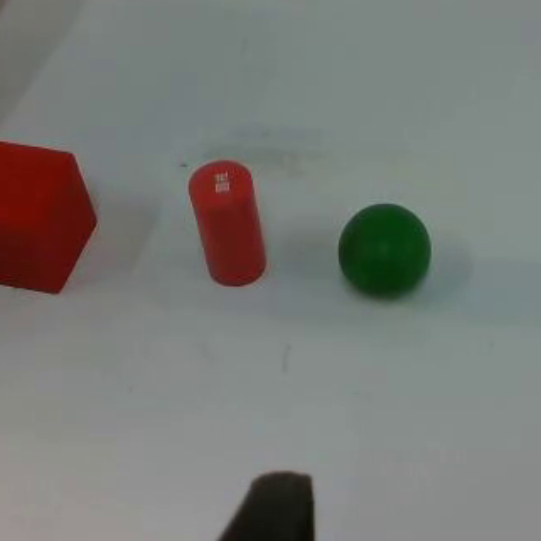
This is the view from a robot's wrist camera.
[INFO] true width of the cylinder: 0.029 metres
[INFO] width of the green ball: 0.043 metres
